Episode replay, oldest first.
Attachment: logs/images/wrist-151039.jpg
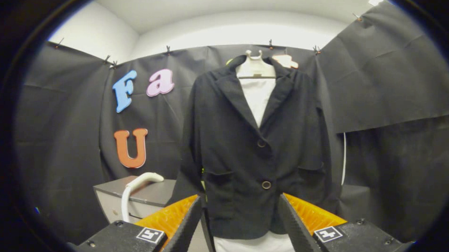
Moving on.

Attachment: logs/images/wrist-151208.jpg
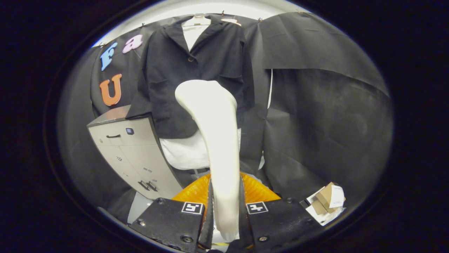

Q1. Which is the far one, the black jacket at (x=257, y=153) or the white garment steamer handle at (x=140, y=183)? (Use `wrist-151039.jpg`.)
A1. white garment steamer handle

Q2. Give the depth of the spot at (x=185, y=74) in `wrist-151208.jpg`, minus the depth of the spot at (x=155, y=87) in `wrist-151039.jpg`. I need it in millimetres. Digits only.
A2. -605

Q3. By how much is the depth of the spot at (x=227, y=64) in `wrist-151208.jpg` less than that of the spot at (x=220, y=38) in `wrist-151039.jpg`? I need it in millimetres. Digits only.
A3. 638

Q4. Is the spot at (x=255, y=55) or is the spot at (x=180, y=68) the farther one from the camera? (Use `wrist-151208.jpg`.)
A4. spot at (x=255, y=55)

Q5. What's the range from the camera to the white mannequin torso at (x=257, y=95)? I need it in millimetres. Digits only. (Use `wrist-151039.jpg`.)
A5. 417

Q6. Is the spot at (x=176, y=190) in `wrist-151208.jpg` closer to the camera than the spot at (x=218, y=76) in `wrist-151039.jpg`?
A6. no

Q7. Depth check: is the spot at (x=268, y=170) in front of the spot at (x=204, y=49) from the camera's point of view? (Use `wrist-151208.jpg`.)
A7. no

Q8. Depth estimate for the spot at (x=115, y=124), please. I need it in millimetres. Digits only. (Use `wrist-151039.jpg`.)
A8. 885

